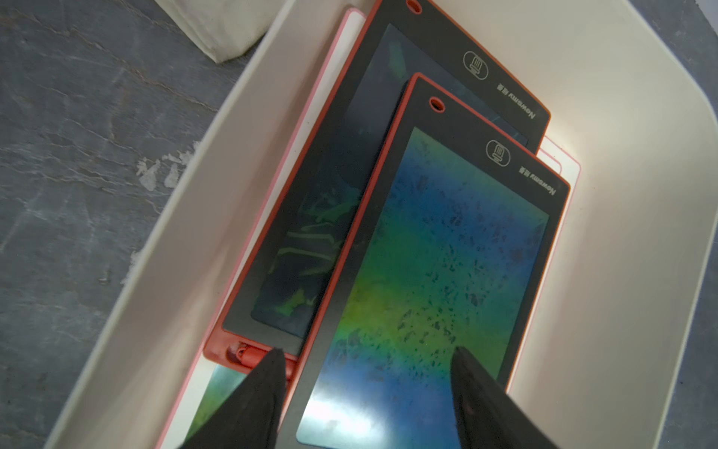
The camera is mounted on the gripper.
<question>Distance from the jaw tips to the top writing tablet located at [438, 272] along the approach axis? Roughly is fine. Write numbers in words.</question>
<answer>six centimetres</answer>
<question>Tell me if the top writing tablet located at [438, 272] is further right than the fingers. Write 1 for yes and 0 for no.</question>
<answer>1</answer>
